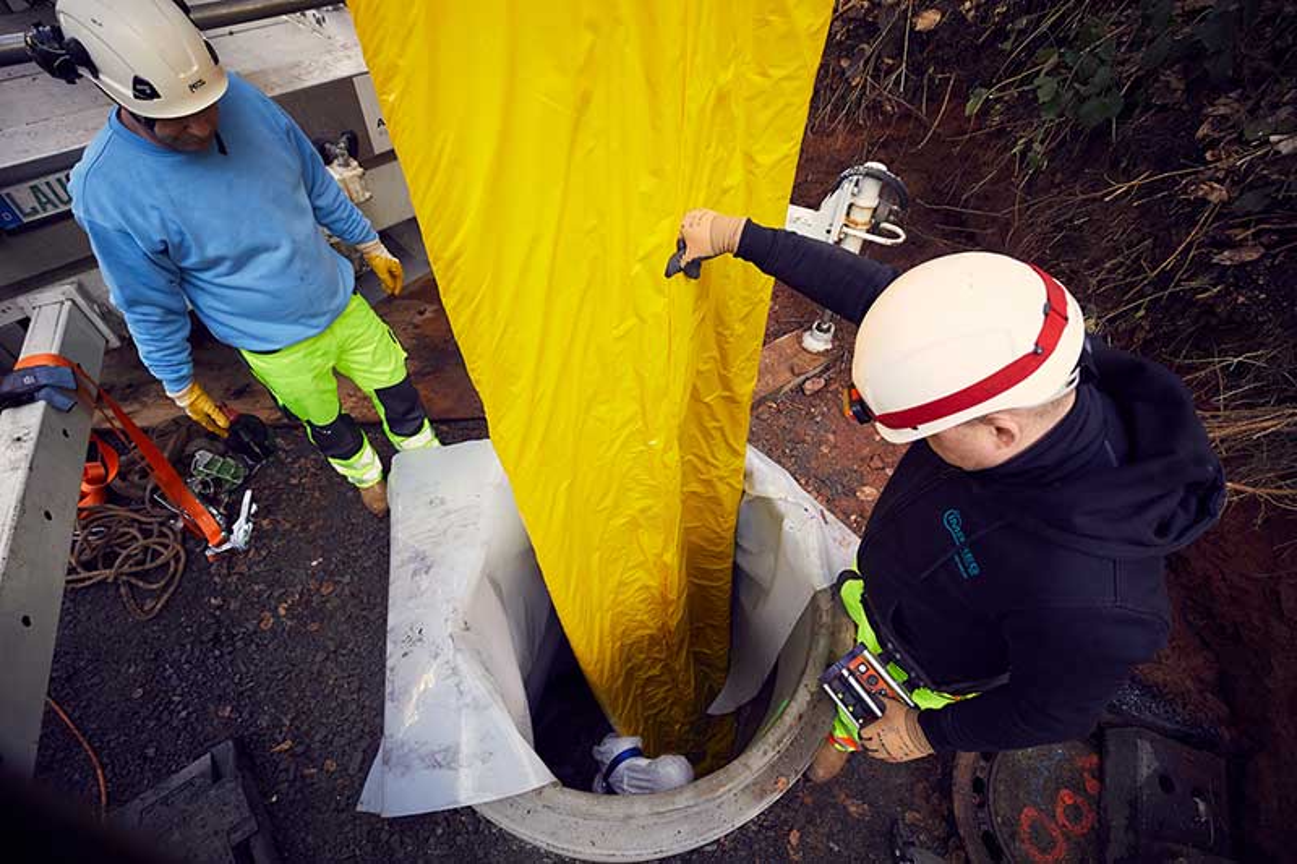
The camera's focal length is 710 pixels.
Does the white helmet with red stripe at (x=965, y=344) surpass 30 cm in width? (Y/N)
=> N
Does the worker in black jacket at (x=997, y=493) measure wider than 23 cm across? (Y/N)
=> Y
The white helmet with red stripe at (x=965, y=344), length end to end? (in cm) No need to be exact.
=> 31 cm
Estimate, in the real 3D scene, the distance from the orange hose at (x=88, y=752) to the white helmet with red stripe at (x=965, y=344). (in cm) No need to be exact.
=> 215 cm
